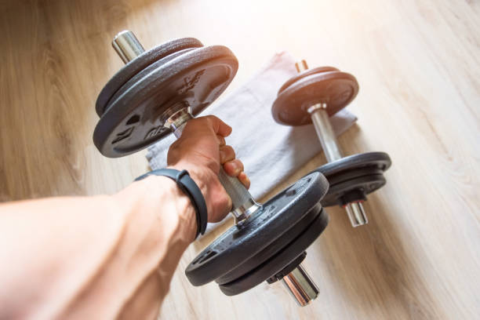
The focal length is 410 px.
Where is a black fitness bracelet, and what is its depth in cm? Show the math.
Pixel: (187, 190)
Endpoints: (165, 169), (207, 219)
Apparent size = sqrt((207 - 165)^2 + (219 - 169)^2) = 65 px
Real size ≈ 6.9 cm
Depth = focal length * real size / apparent size = 410 * 6.9 / 65 = 43.5 cm
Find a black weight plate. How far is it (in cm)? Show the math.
Pixel: (257, 230)
Endpoints: (190, 281), (325, 179)
Apparent size = sqrt((325 - 190)^2 + (281 - 179)^2) = 169 px
Real size ≈ 17.5 cm
Depth = focal length * real size / apparent size = 410 * 17.5 / 169 = 42.5 cm
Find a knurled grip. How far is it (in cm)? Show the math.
Pixel: (234, 189)
Endpoints: (220, 167), (245, 203)
Apparent size = sqrt((245 - 220)^2 + (203 - 167)^2) = 44 px
Real size ≈ 5.4 cm
Depth = focal length * real size / apparent size = 410 * 5.4 / 44 = 50.3 cm
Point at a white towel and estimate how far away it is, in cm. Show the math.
Pixel: (263, 130)
Endpoints: (148, 160), (346, 110)
Apparent size = sqrt((346 - 148)^2 + (160 - 110)^2) = 204 px
Real size ≈ 34.9 cm
Depth = focal length * real size / apparent size = 410 * 34.9 / 204 = 70.1 cm
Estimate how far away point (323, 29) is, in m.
0.759
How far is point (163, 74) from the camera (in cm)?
40.4
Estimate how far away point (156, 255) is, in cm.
35.8
